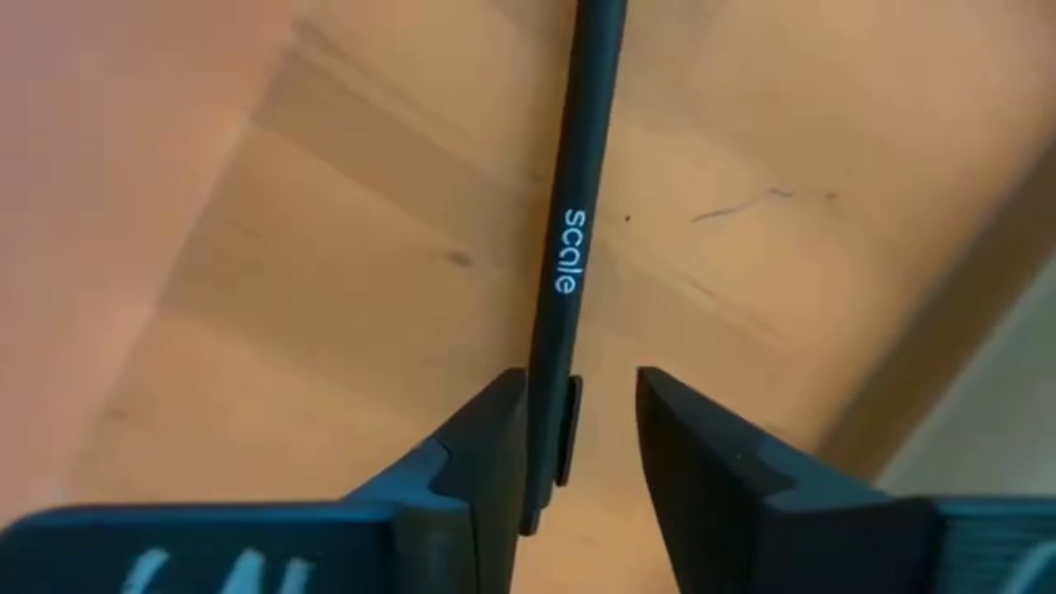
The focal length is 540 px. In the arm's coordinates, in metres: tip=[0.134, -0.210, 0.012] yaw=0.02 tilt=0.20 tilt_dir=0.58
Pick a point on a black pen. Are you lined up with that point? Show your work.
Black pen: at (570, 248)
Going straight down, the gripper lands at: (570, 361)
Gap right in the picture ≈ 0.000 m
Gap up in the picture ≈ 0.027 m
Picture right, in the arm's axes = (cos(yaw), sin(yaw)) = (cos(0.02), sin(0.02)) = (1.000, 0.020)
Picture up, in the arm's axes = (-sin(yaw), cos(yaw)) = (-0.020, 1.000)
Move = gap right × picture right + gap up × picture up = 0.000 × (1.000, 0.020) + 0.027 × (-0.020, 1.000) = (-0.001, 0.027) m
New position = tip + move = (0.134, -0.210) + (-0.001, 0.027) = (0.133, -0.183) m
Distance to move = √((-0.001)² + 0.027²) = 0.027 m
Lined up (within 0.02 m)? 0.027 ≥ 0.02, so no
